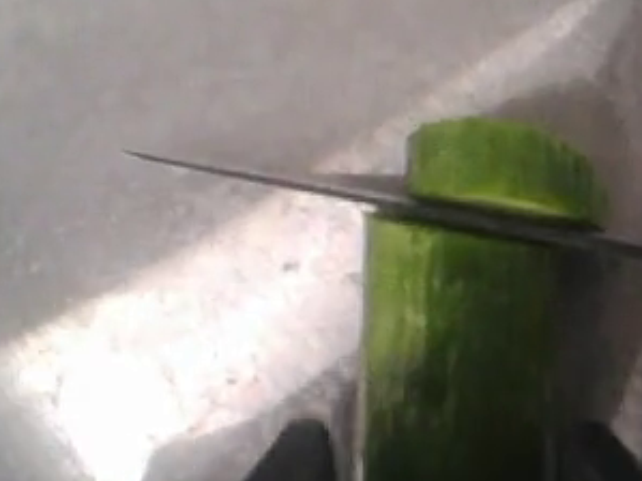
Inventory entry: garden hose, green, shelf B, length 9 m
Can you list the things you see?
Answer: A cucumber, a knife blade and a pale surface.
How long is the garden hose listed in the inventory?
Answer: The garden hose is listed as 9 m long.
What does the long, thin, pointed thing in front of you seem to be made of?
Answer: It seems to be made of metal.
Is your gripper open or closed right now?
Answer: My gripper looks open, with its dark fingertips apart at the bottom of the view.
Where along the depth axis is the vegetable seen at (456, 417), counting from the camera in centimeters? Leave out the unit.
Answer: 10.9
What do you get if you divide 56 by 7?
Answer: Eight
